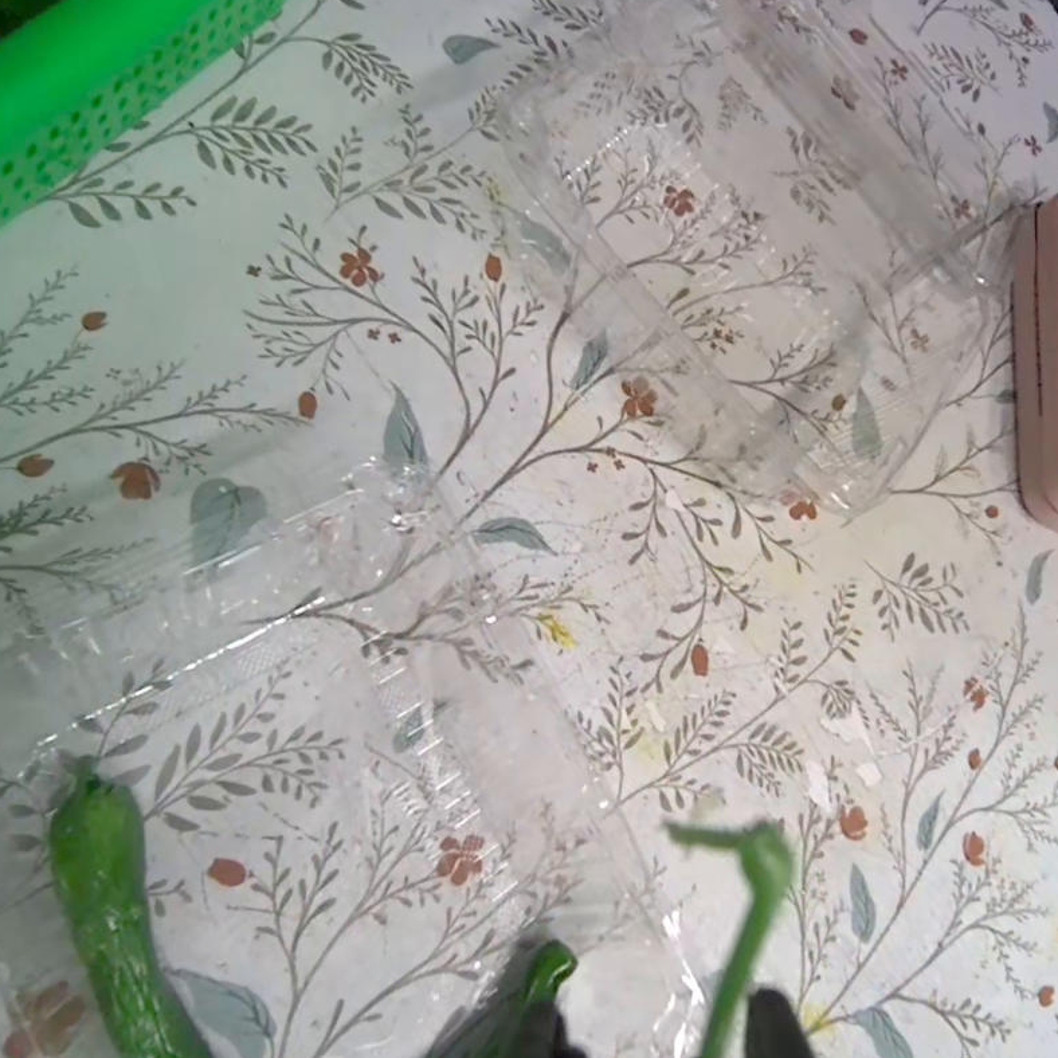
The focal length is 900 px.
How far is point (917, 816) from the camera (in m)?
0.339
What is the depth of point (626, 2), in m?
0.393
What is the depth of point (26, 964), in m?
0.216
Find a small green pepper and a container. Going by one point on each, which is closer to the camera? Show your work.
Small green pepper: at (98, 827), depth ≈ 21.1 cm
Container: at (787, 290), depth ≈ 38.5 cm
Comparison: 21.1 < 38.5
Answer: small green pepper
